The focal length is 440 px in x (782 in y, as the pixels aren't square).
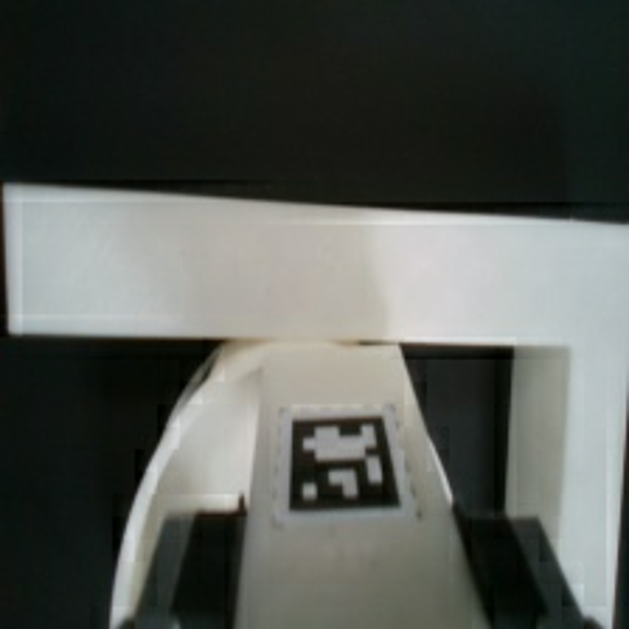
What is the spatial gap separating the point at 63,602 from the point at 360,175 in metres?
0.125

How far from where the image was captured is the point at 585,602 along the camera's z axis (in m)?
0.136

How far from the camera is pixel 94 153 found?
5.32 inches

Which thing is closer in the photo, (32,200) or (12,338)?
(32,200)

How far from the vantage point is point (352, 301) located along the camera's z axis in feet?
0.390

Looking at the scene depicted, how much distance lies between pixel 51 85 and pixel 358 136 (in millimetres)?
93

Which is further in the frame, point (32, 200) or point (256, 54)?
point (256, 54)

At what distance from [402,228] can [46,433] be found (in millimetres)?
115

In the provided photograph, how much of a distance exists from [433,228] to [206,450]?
7.7 cm

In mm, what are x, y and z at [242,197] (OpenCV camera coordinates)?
(-24, -20, 142)

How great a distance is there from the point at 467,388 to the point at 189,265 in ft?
0.328

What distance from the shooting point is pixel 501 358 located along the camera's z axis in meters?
0.159

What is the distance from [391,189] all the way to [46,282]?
0.331 feet

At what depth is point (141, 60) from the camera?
5.31 inches

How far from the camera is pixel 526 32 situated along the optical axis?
0.495 ft

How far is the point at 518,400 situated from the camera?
156mm

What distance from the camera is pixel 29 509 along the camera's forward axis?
0.461 ft

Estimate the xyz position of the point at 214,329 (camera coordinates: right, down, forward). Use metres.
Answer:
(-0.027, 0.003, 0.114)

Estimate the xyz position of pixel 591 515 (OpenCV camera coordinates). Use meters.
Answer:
(0.082, 0.035, 0.135)

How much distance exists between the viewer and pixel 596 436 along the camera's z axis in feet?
0.436

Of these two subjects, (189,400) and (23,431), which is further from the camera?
(23,431)
